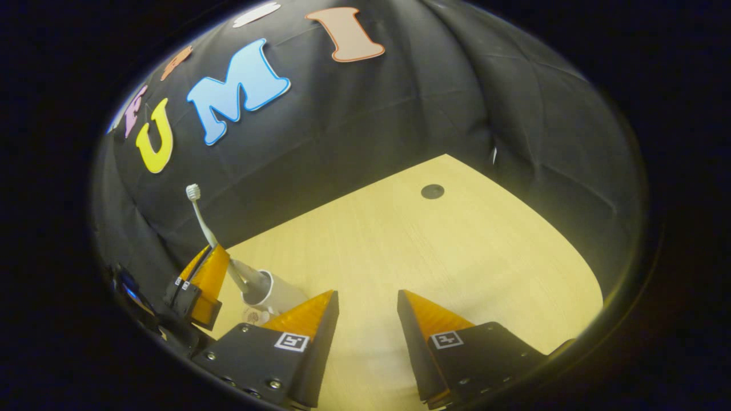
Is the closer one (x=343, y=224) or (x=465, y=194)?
(x=465, y=194)

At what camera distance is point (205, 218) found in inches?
21.61

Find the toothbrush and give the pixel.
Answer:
(201, 219)

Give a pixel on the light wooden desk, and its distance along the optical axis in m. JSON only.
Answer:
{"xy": [468, 250], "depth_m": 0.256}

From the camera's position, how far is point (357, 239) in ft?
1.199

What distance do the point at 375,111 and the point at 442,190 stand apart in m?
0.289

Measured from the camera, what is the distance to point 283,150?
438 millimetres

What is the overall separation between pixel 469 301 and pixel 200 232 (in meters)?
0.920

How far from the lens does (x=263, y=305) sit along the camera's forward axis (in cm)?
21.3

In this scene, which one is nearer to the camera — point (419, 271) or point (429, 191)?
point (419, 271)

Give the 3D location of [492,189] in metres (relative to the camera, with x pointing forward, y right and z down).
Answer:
(0.330, 0.286, -0.083)

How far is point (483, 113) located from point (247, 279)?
30.34 inches

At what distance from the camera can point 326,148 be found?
45.4 centimetres

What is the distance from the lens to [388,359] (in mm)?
173

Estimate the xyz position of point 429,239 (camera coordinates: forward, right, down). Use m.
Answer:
(0.304, 0.117, 0.030)

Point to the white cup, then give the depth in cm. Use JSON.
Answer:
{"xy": [280, 294], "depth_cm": 23.3}

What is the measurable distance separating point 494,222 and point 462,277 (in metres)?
0.134

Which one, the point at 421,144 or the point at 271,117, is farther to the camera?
the point at 421,144

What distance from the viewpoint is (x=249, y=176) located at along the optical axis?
47.1 centimetres

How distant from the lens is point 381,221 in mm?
384
